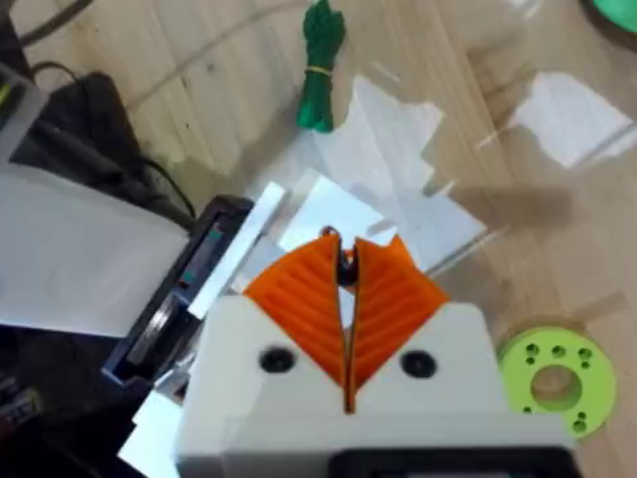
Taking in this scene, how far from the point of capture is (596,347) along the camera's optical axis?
36.7cm

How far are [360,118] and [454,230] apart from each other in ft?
0.402

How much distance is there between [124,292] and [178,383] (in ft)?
0.201

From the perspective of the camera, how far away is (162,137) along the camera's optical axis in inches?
17.46

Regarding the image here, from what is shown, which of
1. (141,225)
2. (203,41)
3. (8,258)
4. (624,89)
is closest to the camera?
(8,258)

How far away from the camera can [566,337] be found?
1.213 feet

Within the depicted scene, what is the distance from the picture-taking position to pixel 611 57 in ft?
1.214

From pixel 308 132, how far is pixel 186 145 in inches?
4.44

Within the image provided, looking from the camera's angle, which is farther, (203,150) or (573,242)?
(203,150)

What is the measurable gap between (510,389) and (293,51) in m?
0.330

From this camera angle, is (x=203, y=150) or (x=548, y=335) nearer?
(x=548, y=335)

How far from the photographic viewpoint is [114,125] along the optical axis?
1.458 ft

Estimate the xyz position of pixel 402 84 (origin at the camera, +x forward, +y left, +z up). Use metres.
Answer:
(0.400, -0.070, 0.129)

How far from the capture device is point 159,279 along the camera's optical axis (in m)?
0.227

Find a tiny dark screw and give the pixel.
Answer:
(345, 270)

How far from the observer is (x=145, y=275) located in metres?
0.220

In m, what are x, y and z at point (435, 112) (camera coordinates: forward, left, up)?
(0.396, -0.097, 0.105)

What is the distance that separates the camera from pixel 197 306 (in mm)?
227
